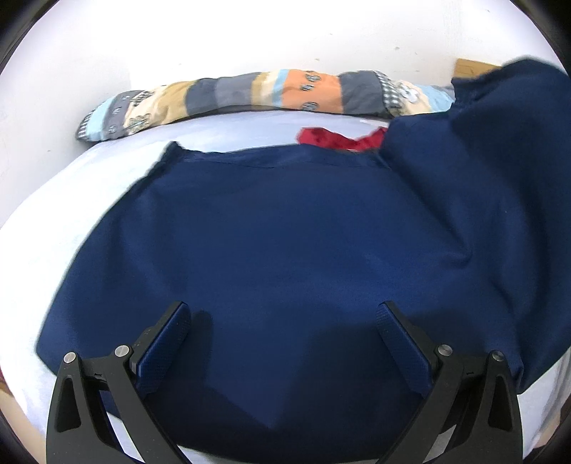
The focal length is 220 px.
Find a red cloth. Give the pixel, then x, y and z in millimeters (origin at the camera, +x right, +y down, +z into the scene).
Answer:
(335, 139), at (76, -143, 290)

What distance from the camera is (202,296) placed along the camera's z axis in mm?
125

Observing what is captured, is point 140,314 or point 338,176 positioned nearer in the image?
point 140,314

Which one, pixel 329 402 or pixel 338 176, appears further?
pixel 338 176

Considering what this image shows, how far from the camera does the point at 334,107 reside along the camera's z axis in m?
0.532

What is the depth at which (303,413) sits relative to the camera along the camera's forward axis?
8.1 centimetres

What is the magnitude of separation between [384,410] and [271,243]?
0.126m

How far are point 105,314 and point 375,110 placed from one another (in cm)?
68.8

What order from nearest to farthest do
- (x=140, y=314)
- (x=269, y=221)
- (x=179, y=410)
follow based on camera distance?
(x=179, y=410) < (x=140, y=314) < (x=269, y=221)

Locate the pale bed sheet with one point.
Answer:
(53, 221)

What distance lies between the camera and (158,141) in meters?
0.447

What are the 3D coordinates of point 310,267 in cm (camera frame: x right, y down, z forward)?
(1.7, 1.8, 13.8)

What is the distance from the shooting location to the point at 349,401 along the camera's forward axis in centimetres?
8.4

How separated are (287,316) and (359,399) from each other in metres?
0.062

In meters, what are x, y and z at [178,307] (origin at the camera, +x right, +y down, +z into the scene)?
(-0.054, 0.035, 0.101)

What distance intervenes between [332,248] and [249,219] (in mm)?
65

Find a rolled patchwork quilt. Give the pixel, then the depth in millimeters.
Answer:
(249,96), 539 millimeters

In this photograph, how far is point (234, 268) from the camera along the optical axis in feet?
0.453

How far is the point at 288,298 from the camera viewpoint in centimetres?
12.4

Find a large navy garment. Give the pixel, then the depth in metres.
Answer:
(285, 221), 0.161 metres

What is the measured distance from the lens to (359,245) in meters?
0.148
